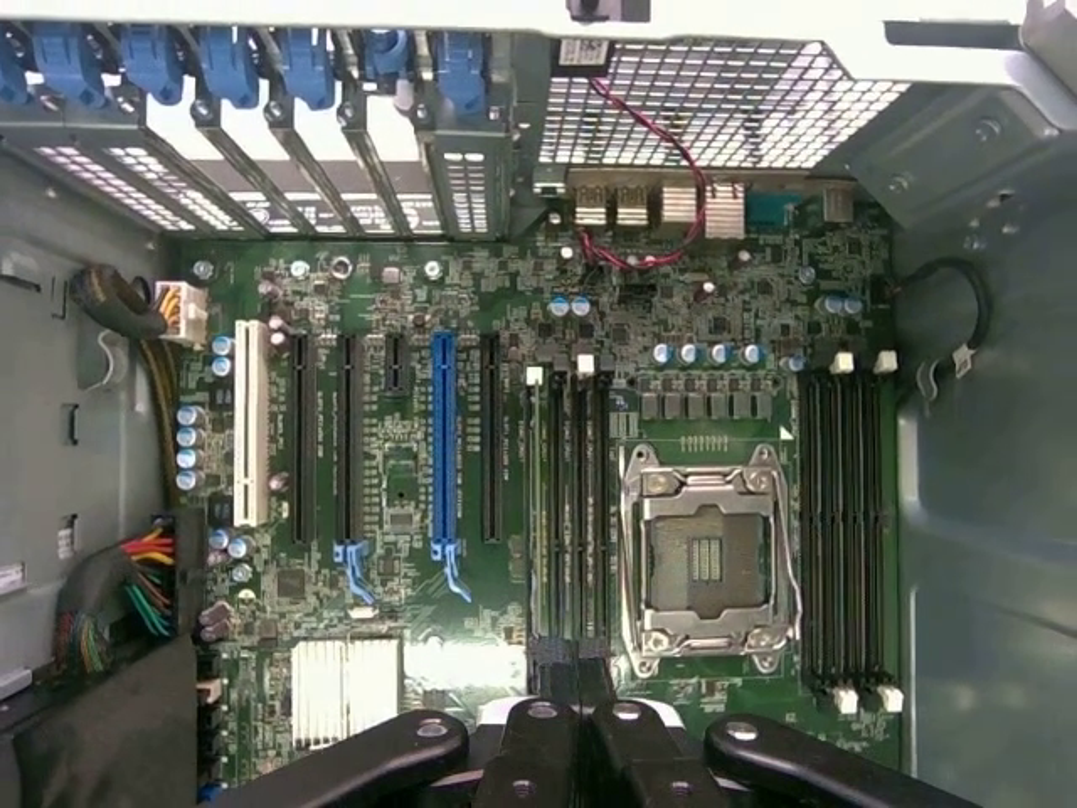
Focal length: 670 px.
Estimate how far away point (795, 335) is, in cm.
30.7
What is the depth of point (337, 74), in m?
0.185
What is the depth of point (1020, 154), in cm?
19.6
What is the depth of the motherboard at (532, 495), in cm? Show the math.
True size ≈ 31.0 cm
Endpoints: (206, 505), (894, 486)
Size in pixels = √((894 - 206)² + (505 - 486)²) = 688 px
Distance = focal length × true size / size in pixels = 670 × 31.0 / 688 = 30.2 cm
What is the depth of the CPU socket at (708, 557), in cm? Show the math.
True size ≈ 8.3 cm
Endpoints: (705, 467), (712, 654)
Size in pixels = √((712 - 705)² + (654 - 467)²) = 187 px
Distance = focal length × true size / size in pixels = 670 × 8.3 / 187 = 29.7 cm
